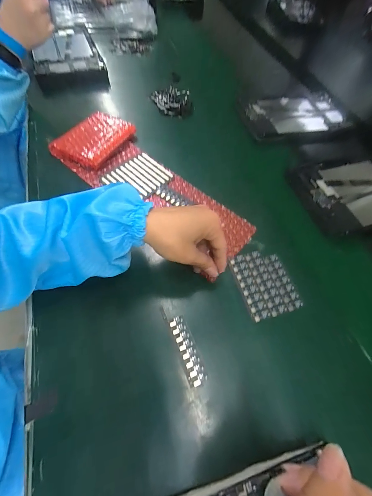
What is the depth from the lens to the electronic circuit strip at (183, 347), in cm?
29.2
